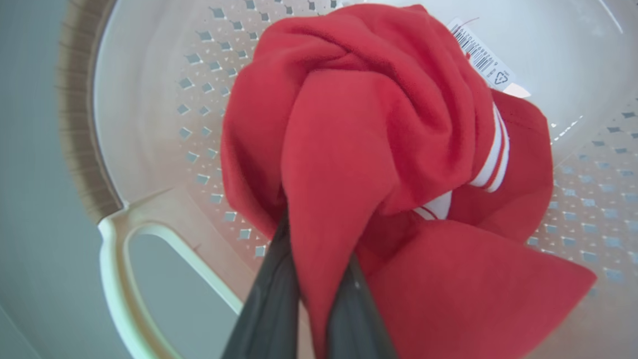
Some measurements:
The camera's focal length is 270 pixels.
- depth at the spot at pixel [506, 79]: 20.8 cm.
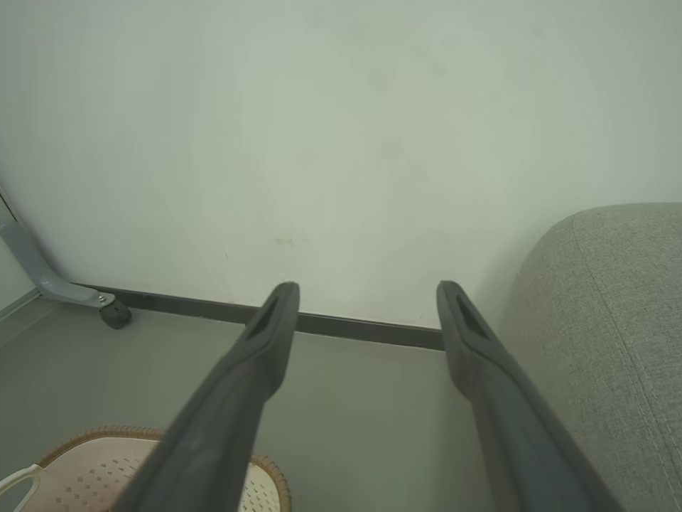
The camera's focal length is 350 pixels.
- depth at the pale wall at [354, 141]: 47.4 cm.
